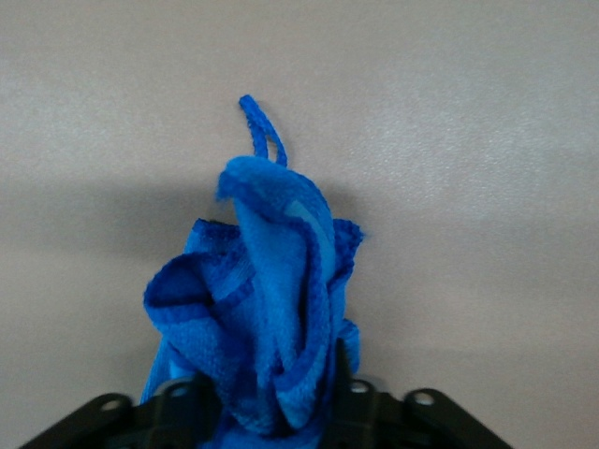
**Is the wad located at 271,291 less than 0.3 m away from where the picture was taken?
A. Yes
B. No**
A

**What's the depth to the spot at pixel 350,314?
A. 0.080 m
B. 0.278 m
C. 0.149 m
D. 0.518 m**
C

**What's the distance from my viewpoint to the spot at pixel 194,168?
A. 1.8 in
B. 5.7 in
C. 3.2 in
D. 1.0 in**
B

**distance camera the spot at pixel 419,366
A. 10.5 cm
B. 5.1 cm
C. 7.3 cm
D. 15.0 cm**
D

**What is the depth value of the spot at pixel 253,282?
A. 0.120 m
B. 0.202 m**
A

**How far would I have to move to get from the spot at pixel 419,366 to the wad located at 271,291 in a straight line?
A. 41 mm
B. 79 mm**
B

